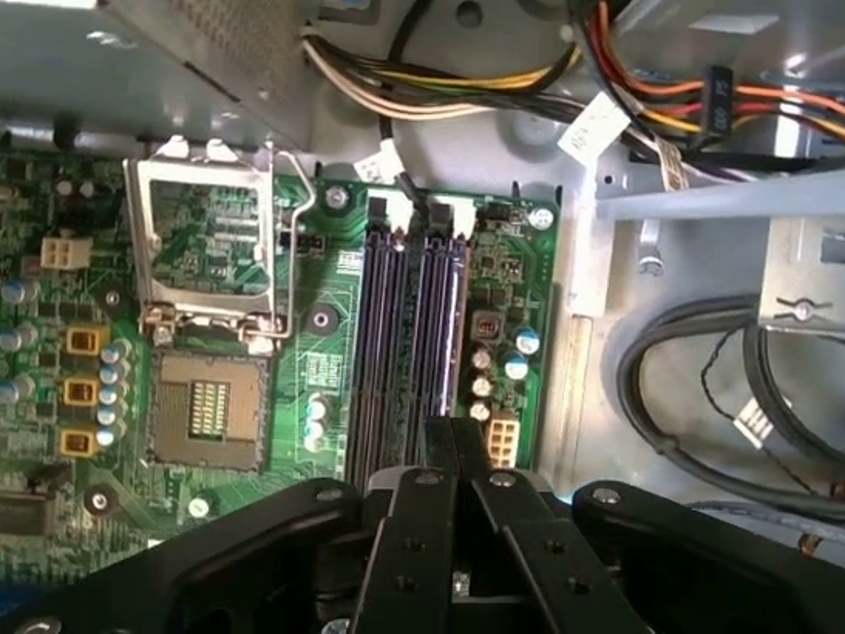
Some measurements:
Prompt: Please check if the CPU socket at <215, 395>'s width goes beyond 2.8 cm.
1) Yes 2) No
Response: 1

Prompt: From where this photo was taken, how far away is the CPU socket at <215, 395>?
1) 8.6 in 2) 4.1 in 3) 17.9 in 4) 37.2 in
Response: 1

